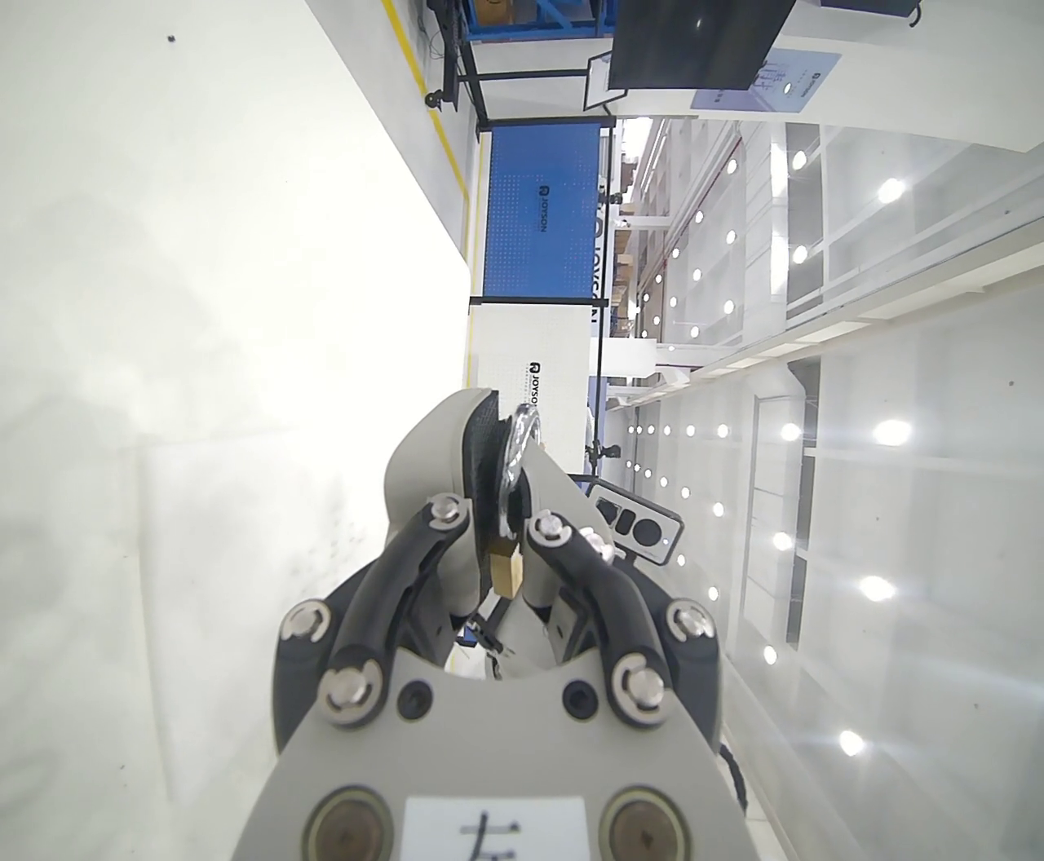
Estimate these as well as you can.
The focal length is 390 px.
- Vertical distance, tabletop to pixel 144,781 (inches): 0
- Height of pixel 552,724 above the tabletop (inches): 7
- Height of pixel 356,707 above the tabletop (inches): 6
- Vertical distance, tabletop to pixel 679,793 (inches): 8
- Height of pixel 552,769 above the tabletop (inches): 7
